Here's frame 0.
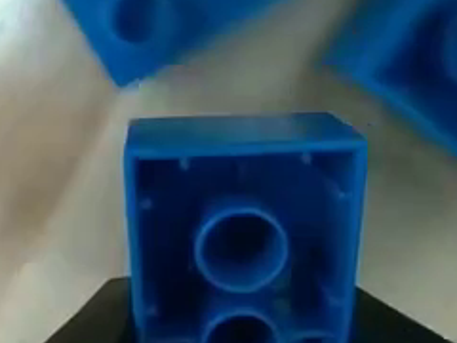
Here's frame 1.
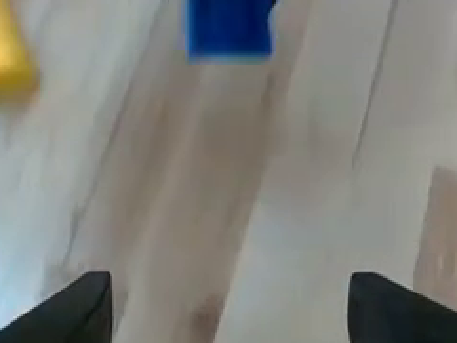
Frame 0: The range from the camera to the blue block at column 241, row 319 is 9 centimeters.
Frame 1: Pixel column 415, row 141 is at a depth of 34 centimeters.
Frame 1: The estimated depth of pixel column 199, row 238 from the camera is 29 centimeters.
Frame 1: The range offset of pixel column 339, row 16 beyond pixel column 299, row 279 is 5 centimeters.
